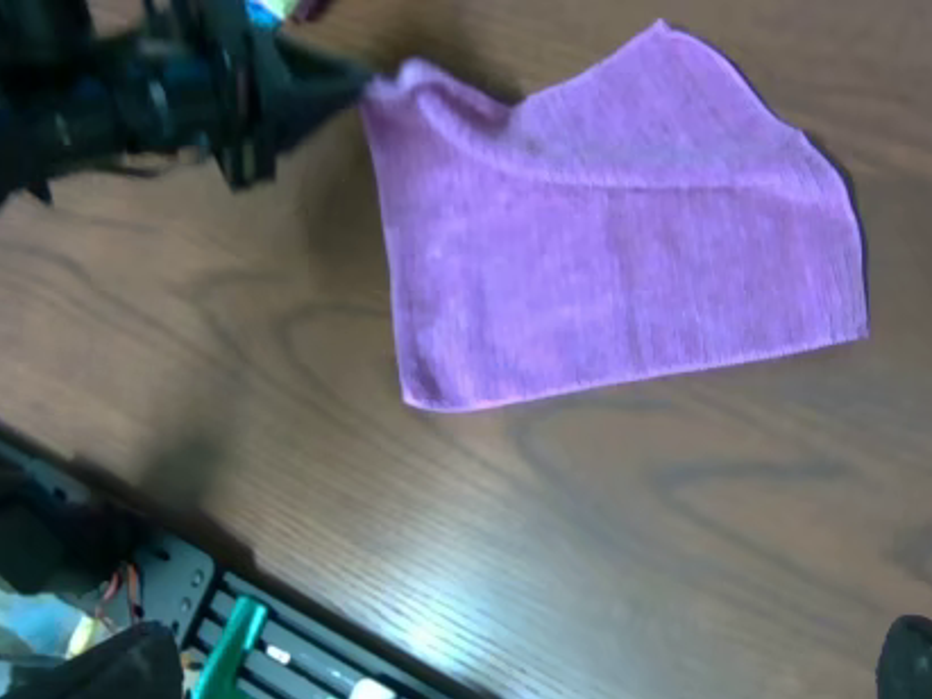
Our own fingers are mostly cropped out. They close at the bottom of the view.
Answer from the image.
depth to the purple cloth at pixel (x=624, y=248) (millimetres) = 478
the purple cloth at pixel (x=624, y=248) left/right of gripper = right
